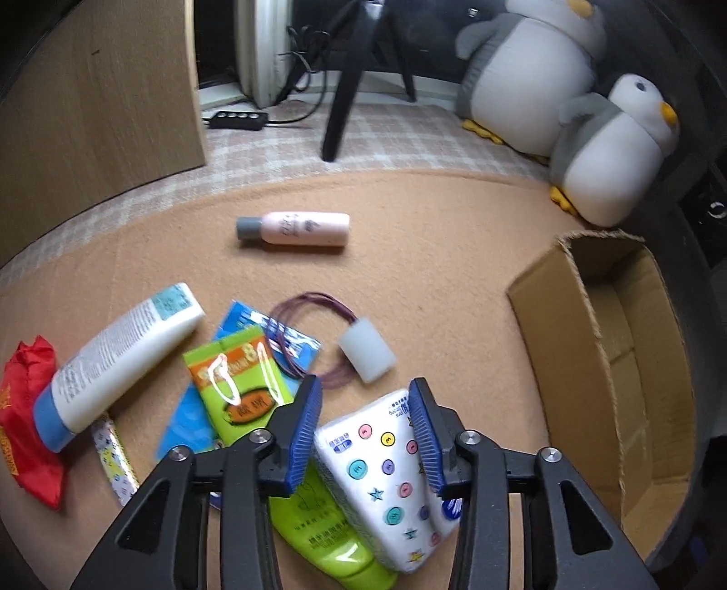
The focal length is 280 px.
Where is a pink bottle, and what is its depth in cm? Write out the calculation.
Location: (296, 229)
Edges: (291, 246), (293, 211)
Size in pixels = √((293 − 291)² + (246 − 211)²) = 35 px
Physical size ≈ 2.2 cm
Distance from the camera = focal length × physical size / size in pixels = 280 × 2.2 / 35 = 17.6 cm
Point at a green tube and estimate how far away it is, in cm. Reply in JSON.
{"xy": [322, 523], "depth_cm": 10.0}
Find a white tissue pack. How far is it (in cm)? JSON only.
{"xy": [382, 477], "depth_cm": 9.4}
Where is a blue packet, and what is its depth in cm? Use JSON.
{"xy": [191, 431], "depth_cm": 11.6}
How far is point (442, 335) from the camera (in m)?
0.17
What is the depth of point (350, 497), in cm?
8.9
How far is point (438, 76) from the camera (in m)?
0.29
